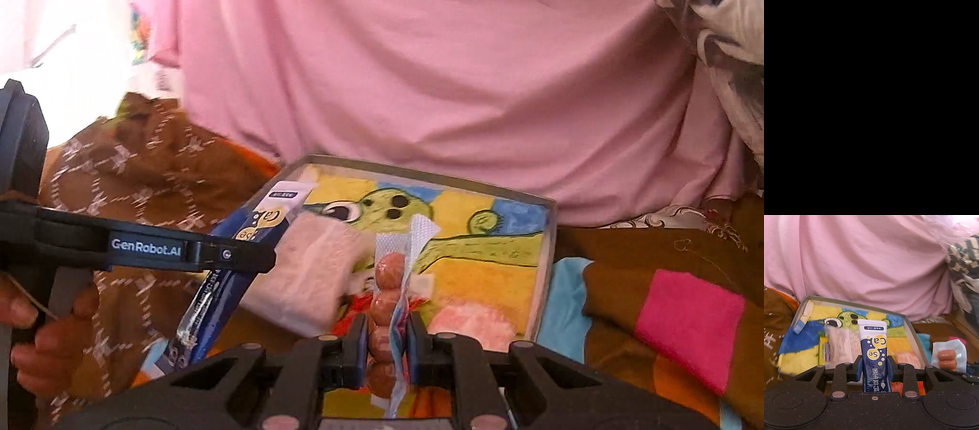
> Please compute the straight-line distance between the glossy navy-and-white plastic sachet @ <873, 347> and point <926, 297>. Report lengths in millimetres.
I get 418 mm.
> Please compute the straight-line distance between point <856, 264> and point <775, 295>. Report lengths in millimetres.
I get 248 mm.
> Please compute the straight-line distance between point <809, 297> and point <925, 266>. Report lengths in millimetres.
I get 429 mm.
